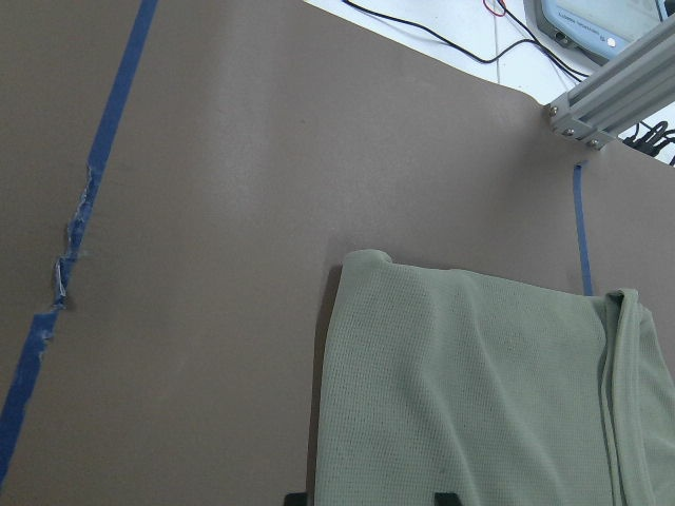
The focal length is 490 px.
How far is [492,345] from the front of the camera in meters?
0.364

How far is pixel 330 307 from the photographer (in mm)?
319

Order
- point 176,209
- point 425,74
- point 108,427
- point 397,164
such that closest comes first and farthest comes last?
1. point 108,427
2. point 176,209
3. point 397,164
4. point 425,74

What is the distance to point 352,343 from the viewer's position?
0.316 metres

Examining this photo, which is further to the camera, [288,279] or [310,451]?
[288,279]

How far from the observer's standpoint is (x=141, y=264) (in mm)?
278

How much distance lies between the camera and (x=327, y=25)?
0.401m

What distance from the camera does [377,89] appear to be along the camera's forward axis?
40.1 centimetres

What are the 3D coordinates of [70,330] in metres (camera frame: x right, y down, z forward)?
(-0.138, 0.038, 0.253)

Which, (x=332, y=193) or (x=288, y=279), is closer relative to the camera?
(x=288, y=279)

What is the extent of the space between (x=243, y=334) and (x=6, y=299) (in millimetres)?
121

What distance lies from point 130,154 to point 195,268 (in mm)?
81

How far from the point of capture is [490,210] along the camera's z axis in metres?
0.410

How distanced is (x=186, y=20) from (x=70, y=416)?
26.8 centimetres

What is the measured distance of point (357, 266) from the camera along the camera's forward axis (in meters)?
0.336

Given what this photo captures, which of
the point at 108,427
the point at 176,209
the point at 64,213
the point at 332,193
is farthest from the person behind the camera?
the point at 332,193

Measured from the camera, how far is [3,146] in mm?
269

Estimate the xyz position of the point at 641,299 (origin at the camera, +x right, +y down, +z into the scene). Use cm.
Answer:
(28.3, 4.1, 45.6)

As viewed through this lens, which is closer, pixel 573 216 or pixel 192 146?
pixel 192 146

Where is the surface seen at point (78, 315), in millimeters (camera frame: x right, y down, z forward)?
(-136, 31, 256)

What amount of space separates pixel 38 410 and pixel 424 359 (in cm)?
22.6

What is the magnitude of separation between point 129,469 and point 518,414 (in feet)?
0.846

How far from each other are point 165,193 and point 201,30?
13.3 cm
